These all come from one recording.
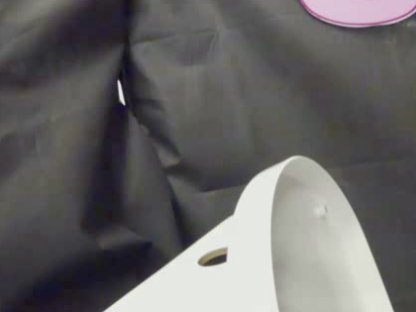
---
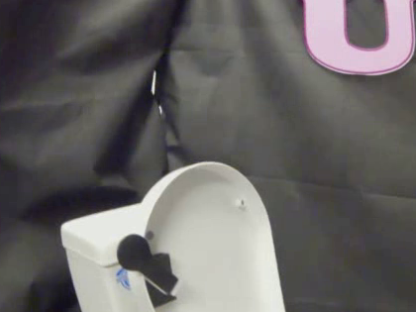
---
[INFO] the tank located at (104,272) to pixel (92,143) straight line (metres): 0.333
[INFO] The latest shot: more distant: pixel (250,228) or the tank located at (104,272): pixel (250,228)
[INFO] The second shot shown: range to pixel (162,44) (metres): 0.795
